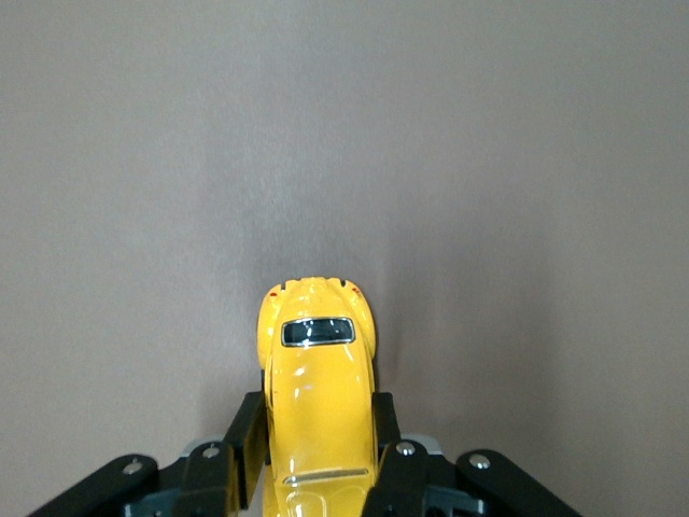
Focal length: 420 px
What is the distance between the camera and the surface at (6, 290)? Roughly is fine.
0.18 metres.
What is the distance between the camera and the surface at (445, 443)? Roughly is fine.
0.18 metres.
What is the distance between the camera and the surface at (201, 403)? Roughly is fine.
0.18 metres.
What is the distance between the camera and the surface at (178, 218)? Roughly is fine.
0.18 metres.
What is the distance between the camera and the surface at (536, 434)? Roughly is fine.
0.18 metres.
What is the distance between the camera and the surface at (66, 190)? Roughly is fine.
0.18 metres.
